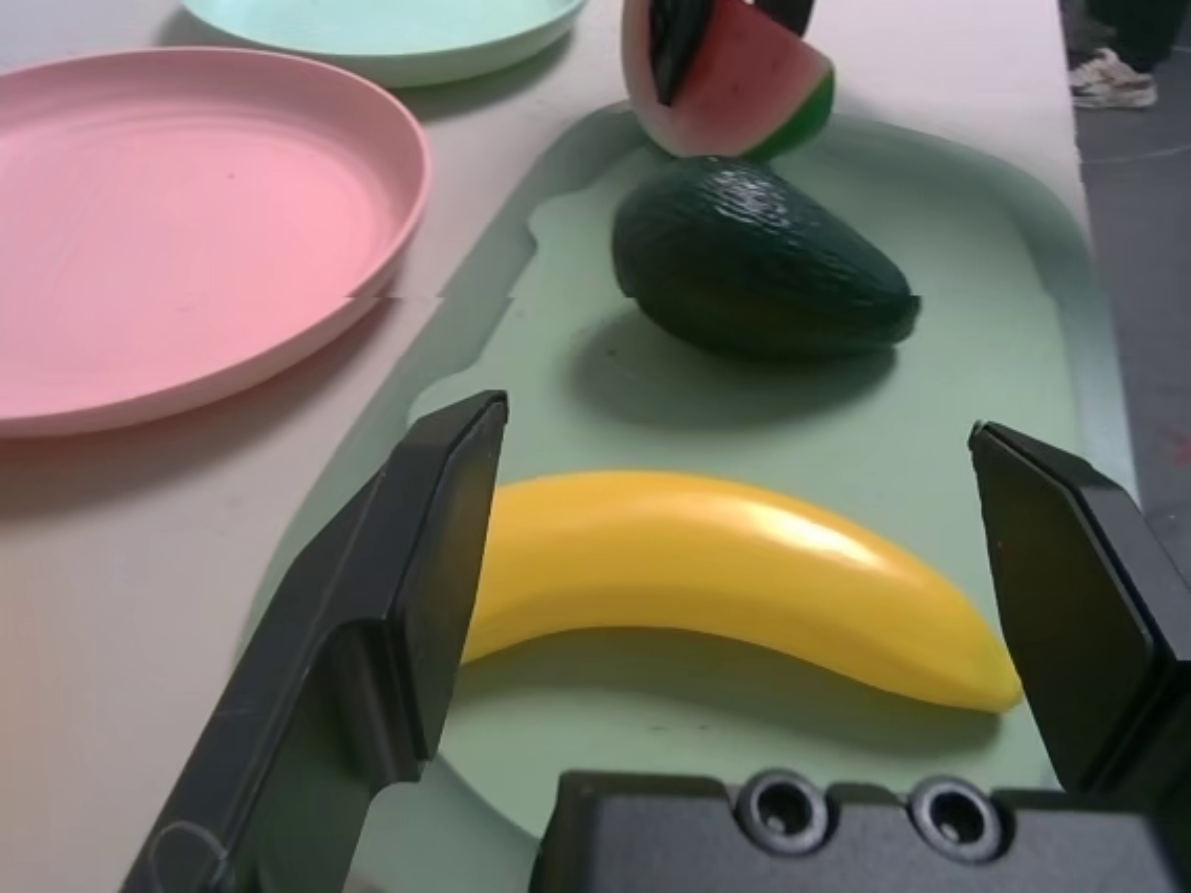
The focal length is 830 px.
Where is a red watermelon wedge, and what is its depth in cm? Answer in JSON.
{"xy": [758, 91], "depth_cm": 30.2}
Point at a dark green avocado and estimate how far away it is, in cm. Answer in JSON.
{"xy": [734, 263], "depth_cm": 22.8}
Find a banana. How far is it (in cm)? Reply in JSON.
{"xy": [602, 548], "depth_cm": 18.1}
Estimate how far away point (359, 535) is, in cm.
8.7
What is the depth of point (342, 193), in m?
0.304
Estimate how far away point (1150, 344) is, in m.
1.548
